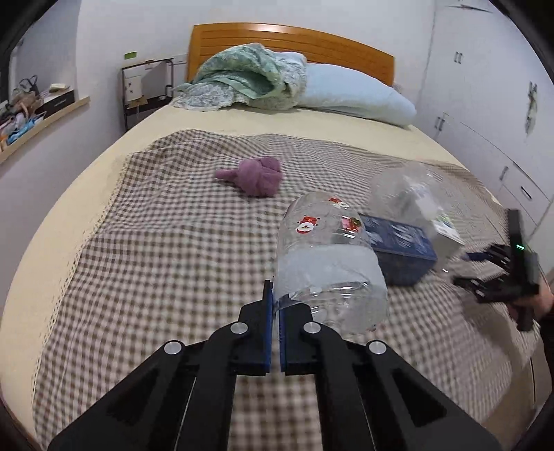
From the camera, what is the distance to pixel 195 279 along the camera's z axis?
8.90 inches

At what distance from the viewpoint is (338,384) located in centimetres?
5.0

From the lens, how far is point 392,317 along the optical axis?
0.210m

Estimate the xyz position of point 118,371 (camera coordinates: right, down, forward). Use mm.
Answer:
(-152, 135, 134)

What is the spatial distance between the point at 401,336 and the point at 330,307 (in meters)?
0.169

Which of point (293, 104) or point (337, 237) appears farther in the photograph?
point (293, 104)

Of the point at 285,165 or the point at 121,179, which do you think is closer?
the point at 121,179

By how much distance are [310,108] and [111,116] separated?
1.393 meters

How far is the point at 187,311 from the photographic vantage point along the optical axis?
0.648ft

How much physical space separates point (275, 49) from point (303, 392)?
183.7cm

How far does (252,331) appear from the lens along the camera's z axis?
8.0 cm

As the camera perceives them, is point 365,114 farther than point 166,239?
Yes

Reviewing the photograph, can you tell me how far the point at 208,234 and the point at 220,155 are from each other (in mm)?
223

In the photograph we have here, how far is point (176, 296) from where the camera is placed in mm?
207

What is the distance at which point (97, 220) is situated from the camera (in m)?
0.270

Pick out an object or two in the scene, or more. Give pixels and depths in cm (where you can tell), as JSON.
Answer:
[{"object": "clear plastic bottle", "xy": [325, 257]}, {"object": "checked bedspread", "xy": [167, 249], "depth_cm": 24.7}]

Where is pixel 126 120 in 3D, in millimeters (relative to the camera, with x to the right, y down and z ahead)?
(-1104, -834, 1149)

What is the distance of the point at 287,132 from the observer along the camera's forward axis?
0.640m
